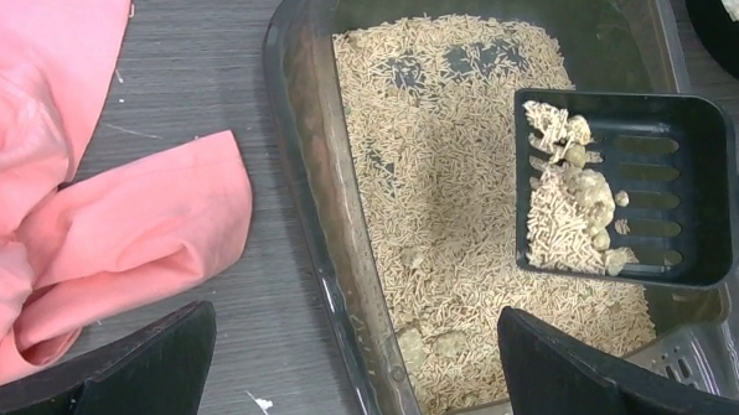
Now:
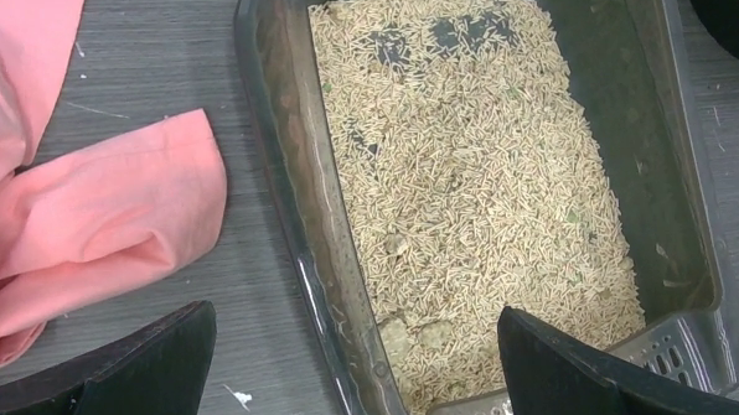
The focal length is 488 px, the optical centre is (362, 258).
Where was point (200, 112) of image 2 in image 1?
[228, 132]
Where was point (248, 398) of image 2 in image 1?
[269, 404]
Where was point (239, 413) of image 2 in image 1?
out of view
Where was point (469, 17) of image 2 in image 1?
[481, 45]
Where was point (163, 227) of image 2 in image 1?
[193, 239]
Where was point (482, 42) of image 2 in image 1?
[494, 67]
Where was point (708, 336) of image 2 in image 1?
[716, 347]
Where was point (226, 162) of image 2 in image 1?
[251, 180]
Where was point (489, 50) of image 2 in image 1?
[500, 74]
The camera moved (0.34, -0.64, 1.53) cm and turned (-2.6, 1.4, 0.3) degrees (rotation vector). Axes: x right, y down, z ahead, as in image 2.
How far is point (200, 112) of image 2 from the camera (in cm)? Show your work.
In image 1: (228, 132)
Lens distortion: small
Corrected for the turn = (228, 132) rotated by (2.6, -1.4, -0.3) degrees = (213, 108)
Disparity in x = 213 − 200 = 13 px
Pixels from centre = 213 − 362 = -149 px
Depth = (focal length × move right − pixels from centre × move ahead) / disparity = (488 × 0.34 − (-149) × 1.53) / 13 = (165.92 − (-227.97)) / 13 = 393.89 / 13 = 30.3 cm
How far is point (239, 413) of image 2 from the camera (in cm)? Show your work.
In image 1: out of view, so can't triangulate
Estimated depth ≈ 31.2 cm
